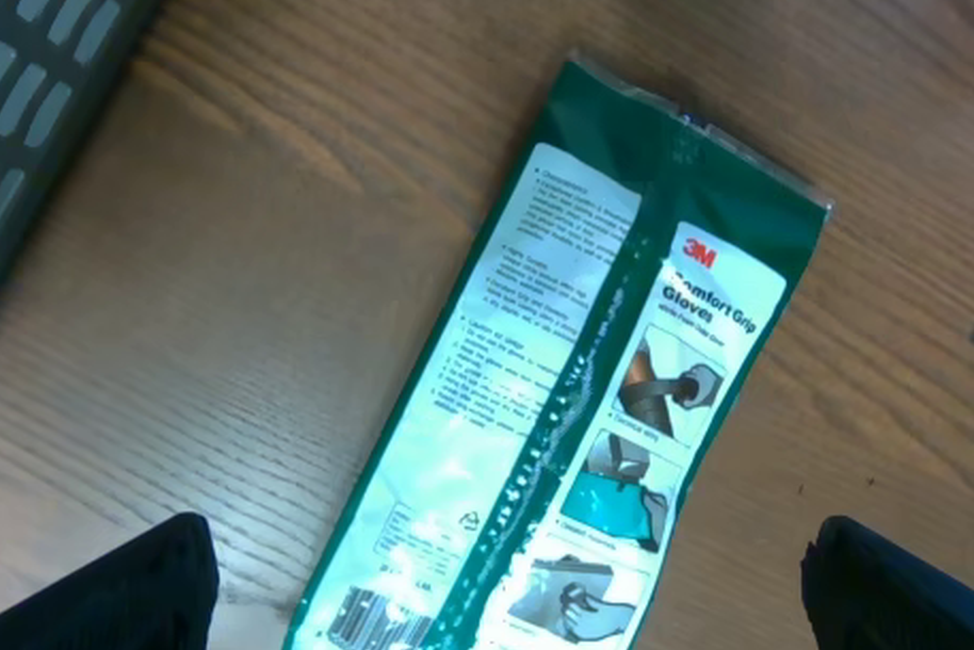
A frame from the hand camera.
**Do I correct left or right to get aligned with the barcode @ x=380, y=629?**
left

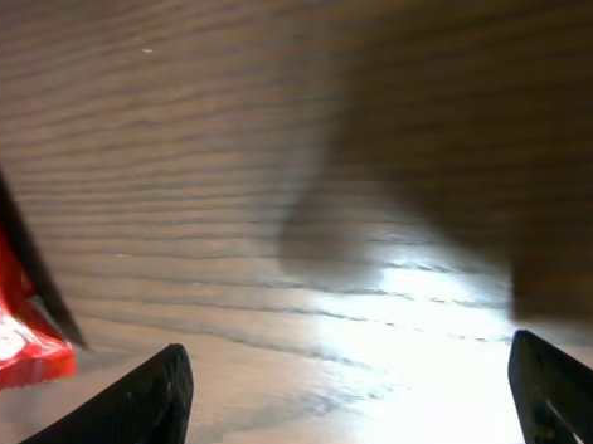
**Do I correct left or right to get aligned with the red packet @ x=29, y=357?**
left

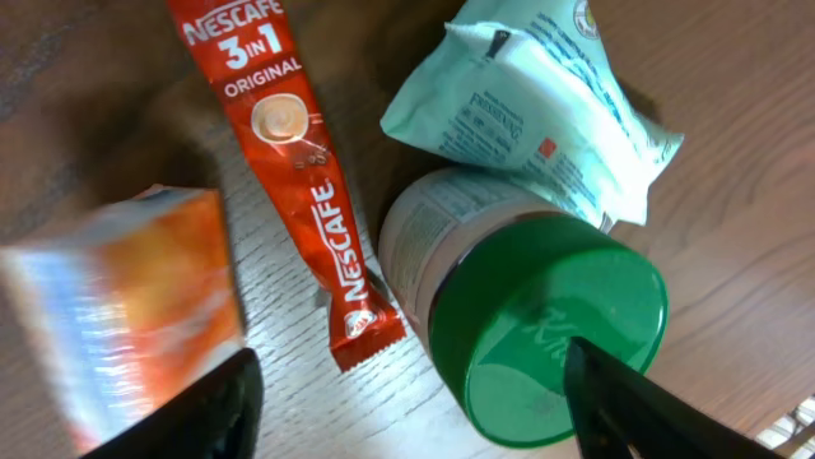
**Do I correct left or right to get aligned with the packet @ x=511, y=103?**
right

